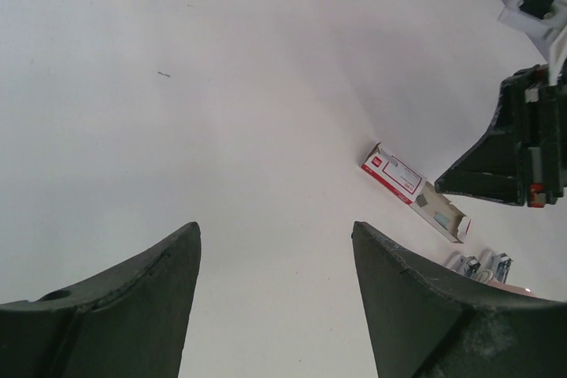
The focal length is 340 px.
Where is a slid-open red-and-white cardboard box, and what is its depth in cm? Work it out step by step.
Location: (407, 184)
Edges: (370, 153), (466, 233)
Size in the image = sqrt((466 - 370)**2 + (233 - 153)**2) = 125 px
True size ~ 14.3 cm
Depth = focal length * true size / size in the image = 340 * 14.3 / 125 = 38.9 cm
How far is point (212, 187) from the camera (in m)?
0.312
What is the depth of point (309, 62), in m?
0.429
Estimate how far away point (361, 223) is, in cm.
15.4
